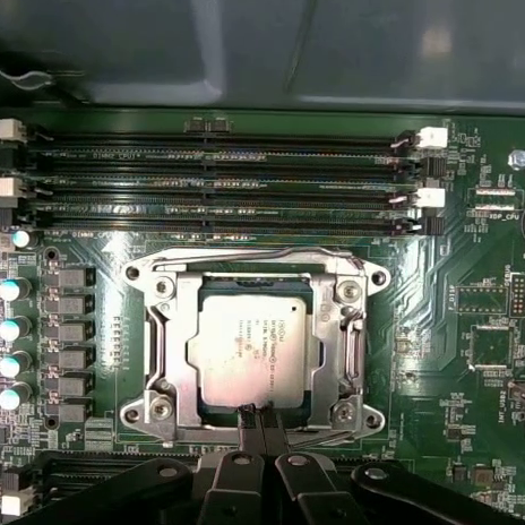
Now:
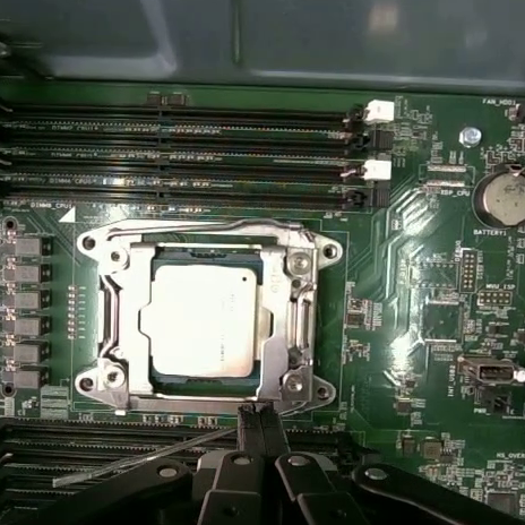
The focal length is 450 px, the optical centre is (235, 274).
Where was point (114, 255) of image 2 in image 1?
[160, 285]
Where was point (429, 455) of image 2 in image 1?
[480, 482]
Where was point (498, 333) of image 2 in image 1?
out of view
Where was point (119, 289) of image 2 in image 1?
[165, 319]
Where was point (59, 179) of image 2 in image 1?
[101, 208]
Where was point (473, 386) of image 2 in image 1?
[524, 412]
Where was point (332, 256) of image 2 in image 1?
[380, 283]
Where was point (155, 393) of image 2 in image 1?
[203, 424]
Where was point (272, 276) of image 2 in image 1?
[321, 305]
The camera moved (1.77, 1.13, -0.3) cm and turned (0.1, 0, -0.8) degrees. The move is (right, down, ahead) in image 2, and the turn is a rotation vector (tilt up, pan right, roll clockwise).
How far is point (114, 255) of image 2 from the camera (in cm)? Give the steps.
Match in image 1: (160, 285)
Lens distortion: small
Without the rotation = (160, 285) rotated by (-0.1, 0, 0.8) degrees = (160, 285)
Parallax in x = 160 - 114 = 46 px
Pixels from centre = 160 - 235 = -75 px
Depth = (focal length * move right - pixels from centre * move ahead) / parallax = (450 * 1.77 - (-75) * (-0.3)) / 46 = (796.5 - 22.5) / 46 = 774 / 46 = 16.8 cm
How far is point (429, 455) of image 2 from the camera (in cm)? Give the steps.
Match in image 1: (480, 482)
Lens distortion: small
Without the rotation = (480, 482) rotated by (-0.1, 0, 0.8) degrees = (477, 486)
Parallax in x = 477 - 429 = 48 px
Pixels from centre = 477 - 235 = 242 px
Depth = (focal length * move right - pixels from centre * move ahead) / parallax = (450 * 1.77 - 242 * (-0.3)) / 48 = (796.5 - (-72.6)) / 48 = 869.1 / 48 = 18.1 cm
